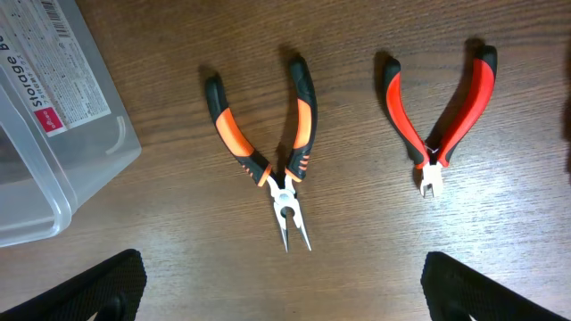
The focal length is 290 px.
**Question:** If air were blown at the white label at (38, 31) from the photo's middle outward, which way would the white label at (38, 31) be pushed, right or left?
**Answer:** left

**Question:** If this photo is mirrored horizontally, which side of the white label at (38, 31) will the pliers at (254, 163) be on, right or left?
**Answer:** left

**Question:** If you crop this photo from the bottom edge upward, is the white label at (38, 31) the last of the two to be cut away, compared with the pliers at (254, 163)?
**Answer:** yes

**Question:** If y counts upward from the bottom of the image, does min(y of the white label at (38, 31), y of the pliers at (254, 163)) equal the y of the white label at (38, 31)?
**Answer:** no

